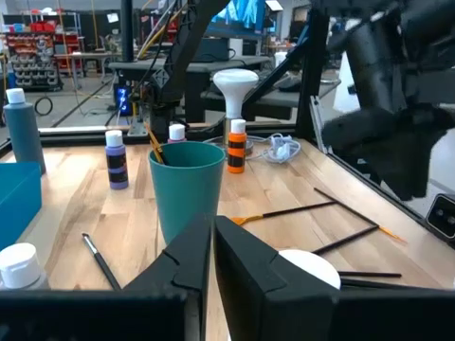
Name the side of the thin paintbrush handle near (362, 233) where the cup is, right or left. left
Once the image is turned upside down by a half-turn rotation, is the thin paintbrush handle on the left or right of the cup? left
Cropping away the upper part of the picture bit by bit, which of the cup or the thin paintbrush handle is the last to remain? the thin paintbrush handle
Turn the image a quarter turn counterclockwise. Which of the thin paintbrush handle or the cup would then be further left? the cup
